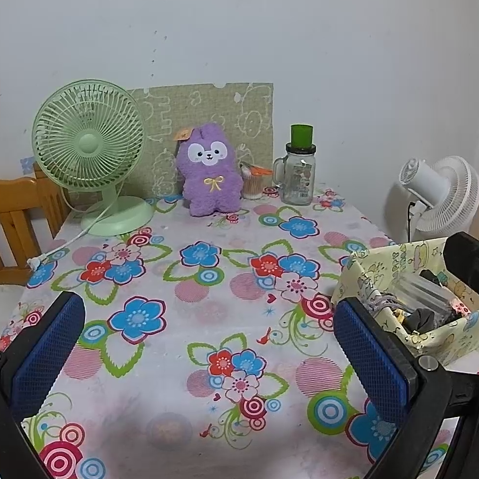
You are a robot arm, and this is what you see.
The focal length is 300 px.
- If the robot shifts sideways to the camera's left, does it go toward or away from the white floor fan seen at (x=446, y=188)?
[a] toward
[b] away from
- b
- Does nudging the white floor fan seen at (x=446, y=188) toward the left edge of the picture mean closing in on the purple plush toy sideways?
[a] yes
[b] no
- a
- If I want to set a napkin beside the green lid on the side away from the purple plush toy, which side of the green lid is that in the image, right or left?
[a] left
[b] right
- b
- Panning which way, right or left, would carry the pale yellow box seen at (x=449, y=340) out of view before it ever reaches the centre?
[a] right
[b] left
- b
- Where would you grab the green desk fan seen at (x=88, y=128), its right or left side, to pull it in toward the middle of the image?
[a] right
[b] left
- a
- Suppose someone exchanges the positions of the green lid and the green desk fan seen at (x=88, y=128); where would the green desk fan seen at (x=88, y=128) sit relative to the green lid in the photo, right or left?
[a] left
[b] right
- b
